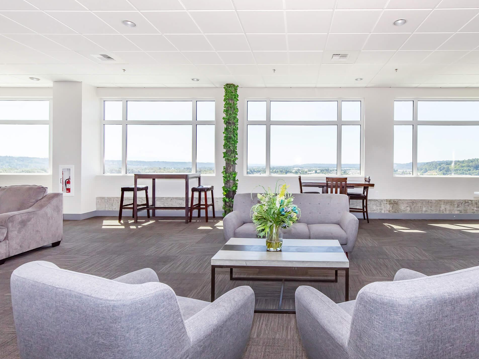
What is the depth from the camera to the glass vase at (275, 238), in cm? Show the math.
Opposite edges: (274, 224), (274, 251)
Physical size parallel to the image plane ≈ 23.2 cm
Apparent size = 251 - 224 = 27 px
Focal length ≈ 320 px
Distance = focal length * physical size / apparent size = 320 * 23.2 / 27 = 275.0 cm
